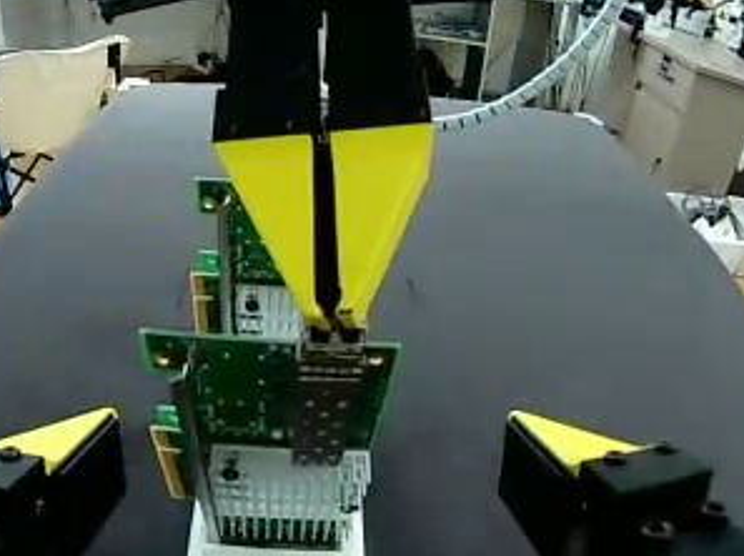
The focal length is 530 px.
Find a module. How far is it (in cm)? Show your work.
Location: (266, 429)
Opposite edges: (144, 343), (384, 397)
Apparent span = sqrt((384 - 144)**2 + (397 - 343)**2) = 246 px
Real span ~ 6.4 cm
Distance from the camera = focal length * real span / apparent span = 530 * 6.4 / 246 = 13.8 cm
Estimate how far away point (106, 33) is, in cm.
291.6
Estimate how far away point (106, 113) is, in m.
0.61
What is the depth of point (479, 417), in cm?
28.1
